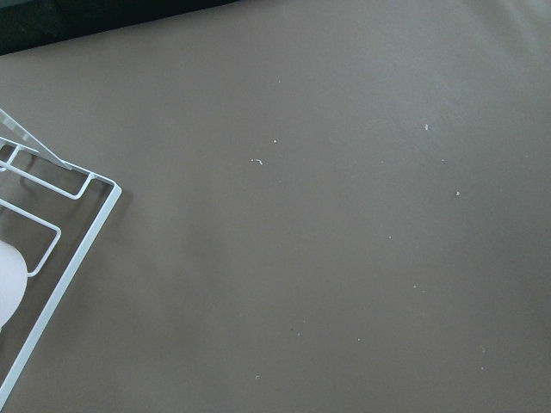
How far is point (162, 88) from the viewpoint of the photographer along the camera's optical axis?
40.3cm

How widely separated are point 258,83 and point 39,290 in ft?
0.90

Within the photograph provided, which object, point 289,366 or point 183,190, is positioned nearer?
point 289,366

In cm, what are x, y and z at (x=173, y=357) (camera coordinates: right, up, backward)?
(-8.2, -11.9, -32.0)

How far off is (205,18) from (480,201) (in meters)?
0.34

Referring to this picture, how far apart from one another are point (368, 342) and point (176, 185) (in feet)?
0.70

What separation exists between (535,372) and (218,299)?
0.853 feet

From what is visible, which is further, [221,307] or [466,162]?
[466,162]

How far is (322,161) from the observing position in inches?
14.78

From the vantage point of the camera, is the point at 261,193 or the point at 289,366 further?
the point at 261,193

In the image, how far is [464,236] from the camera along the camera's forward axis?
1.152ft

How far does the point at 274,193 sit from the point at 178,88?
149 millimetres

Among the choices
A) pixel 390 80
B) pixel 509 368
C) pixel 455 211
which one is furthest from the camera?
pixel 390 80

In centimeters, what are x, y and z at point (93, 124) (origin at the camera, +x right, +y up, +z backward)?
(-17.7, 8.2, -38.9)

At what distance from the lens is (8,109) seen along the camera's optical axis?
39.5 cm

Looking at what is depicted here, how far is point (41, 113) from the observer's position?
1.291ft

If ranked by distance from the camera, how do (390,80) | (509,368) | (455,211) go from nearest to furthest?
(509,368)
(455,211)
(390,80)

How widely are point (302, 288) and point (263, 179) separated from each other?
0.10m

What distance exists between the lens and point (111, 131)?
0.39 metres

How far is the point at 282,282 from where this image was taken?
33.9 cm

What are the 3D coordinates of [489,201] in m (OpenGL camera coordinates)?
(0.193, 0.006, -0.361)

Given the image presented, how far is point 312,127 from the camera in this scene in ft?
1.27

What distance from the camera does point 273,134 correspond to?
0.39 m
